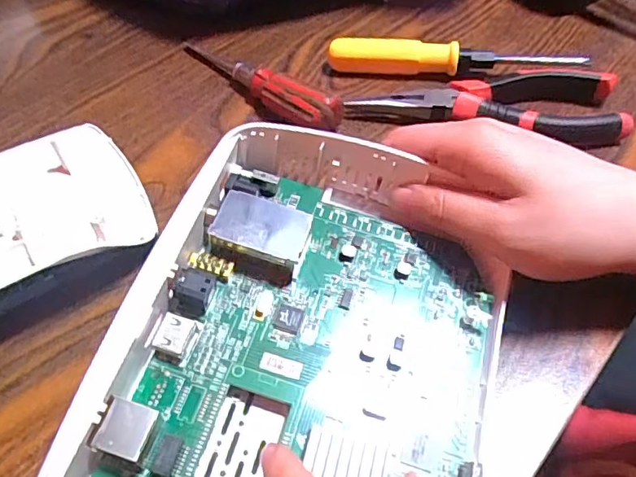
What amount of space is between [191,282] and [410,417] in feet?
0.311

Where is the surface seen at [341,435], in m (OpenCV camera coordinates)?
(0.008, 0.069, 0.191)

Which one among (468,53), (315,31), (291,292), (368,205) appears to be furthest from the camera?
(315,31)

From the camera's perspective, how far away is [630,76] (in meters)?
0.339

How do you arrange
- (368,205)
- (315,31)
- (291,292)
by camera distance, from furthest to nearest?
1. (315,31)
2. (368,205)
3. (291,292)

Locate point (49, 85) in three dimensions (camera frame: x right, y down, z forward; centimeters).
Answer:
(-17.8, -10.1, 35.9)

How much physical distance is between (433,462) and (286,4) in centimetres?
32.2

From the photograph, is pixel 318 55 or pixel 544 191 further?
pixel 318 55

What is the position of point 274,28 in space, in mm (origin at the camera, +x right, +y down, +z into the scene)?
(-31, -150, 387)

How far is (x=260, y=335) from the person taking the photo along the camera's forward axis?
8.18 inches

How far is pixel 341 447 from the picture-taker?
0.189 m

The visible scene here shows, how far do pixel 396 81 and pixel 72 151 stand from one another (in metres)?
0.201

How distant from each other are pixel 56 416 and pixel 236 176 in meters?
0.123

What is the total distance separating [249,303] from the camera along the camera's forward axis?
215 millimetres

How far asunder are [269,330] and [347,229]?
0.188 feet

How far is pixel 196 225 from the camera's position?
22.3cm

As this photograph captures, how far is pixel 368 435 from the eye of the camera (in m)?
0.192

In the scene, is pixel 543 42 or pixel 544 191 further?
pixel 543 42

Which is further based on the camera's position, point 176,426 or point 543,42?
point 543,42

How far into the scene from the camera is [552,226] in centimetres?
20.0

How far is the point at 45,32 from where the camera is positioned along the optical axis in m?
0.396

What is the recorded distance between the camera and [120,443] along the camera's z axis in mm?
171

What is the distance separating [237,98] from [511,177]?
19.7cm
